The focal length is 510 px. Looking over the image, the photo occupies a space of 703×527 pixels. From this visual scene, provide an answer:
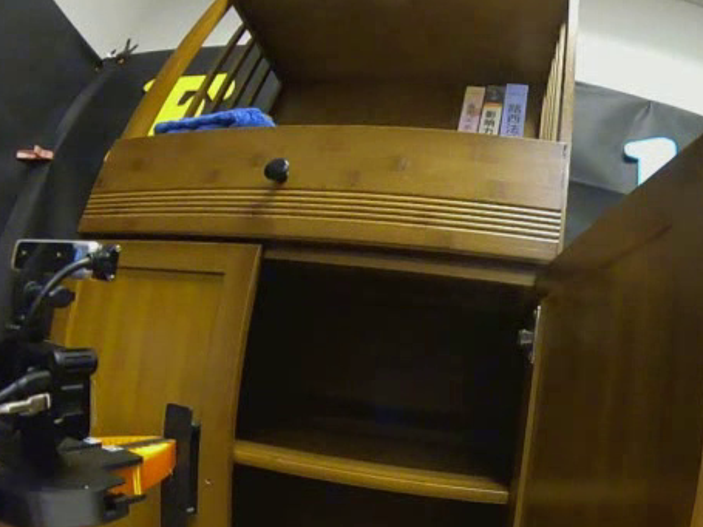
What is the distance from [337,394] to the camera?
79.1cm

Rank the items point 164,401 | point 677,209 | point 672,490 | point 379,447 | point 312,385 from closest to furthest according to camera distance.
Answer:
point 672,490 < point 677,209 < point 164,401 < point 379,447 < point 312,385

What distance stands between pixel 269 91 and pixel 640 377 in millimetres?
1105

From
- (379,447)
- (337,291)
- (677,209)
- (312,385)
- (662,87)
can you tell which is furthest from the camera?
(662,87)

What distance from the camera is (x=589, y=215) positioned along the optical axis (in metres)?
1.008

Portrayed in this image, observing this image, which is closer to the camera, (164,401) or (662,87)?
(164,401)

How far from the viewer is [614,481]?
18.2 cm

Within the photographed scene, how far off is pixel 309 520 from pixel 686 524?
765 millimetres

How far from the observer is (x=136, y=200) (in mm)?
567

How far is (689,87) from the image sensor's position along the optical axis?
3.841ft

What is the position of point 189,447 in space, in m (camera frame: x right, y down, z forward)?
(-0.163, 0.182, 0.423)

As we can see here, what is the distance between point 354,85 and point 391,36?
0.190 m

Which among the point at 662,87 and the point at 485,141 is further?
the point at 662,87

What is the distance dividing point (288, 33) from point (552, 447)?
97.9 cm

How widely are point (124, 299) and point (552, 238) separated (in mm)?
458

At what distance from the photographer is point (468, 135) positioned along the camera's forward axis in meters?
0.499

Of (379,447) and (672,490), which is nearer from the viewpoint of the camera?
(672,490)

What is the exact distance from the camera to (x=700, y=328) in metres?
0.138

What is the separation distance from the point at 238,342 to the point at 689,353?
41.2 centimetres

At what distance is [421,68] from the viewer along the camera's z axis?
967 mm

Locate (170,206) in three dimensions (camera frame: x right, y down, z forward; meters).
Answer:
(-0.212, -0.081, 0.549)

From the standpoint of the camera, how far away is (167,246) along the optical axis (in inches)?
20.76

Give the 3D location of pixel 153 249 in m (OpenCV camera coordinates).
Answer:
(-0.225, -0.026, 0.531)
